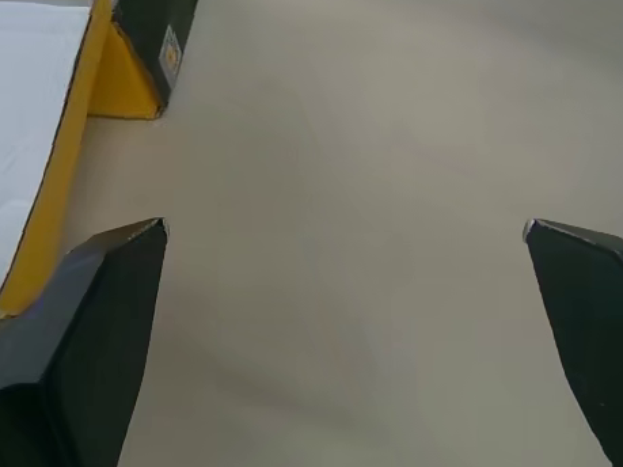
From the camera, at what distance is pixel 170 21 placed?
272 mm

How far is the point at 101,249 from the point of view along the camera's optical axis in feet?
0.26

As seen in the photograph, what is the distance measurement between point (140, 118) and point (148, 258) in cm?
20.2

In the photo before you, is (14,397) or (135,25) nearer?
(14,397)

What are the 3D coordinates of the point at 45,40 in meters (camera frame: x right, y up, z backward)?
(-0.105, 0.076, -0.205)

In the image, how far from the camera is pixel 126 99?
264mm

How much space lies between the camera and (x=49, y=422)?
0.200 feet

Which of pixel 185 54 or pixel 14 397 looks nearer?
pixel 14 397

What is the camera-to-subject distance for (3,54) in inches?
8.17

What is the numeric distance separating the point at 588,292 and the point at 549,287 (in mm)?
12

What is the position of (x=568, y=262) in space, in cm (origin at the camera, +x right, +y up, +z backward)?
(4.3, -0.5, -9.1)

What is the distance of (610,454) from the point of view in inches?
3.09

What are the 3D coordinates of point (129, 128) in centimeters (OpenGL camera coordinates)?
(-9.4, 5.5, -27.3)

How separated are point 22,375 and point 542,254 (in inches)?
3.38

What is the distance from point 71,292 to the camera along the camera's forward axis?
6.9 cm

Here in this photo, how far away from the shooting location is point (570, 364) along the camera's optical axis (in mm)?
89

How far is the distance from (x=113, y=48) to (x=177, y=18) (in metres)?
0.06

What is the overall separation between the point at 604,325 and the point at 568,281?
0.040 feet

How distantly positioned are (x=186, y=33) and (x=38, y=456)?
27.1 centimetres

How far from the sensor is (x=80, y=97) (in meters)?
0.20
